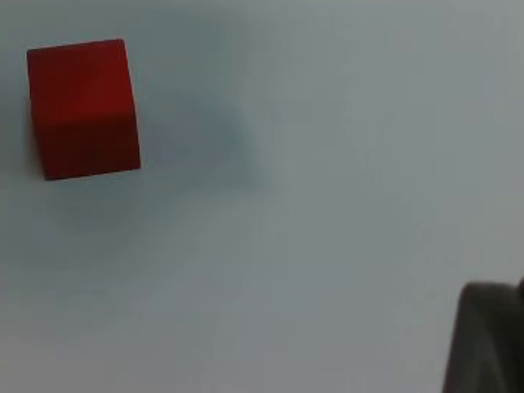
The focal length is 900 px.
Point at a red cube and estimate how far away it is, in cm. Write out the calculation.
Position in the image: (80, 86)
Opposite edges: (75, 44), (90, 174)
Apparent size = √((90 - 75)² + (174 - 44)²) = 131 px
Actual size ≈ 6.6 cm
Depth = focal length · actual size / apparent size = 900 · 6.6 / 131 = 45.3 cm
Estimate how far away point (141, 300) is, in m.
0.415
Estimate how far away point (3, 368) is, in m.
0.396
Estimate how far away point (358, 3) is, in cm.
53.2
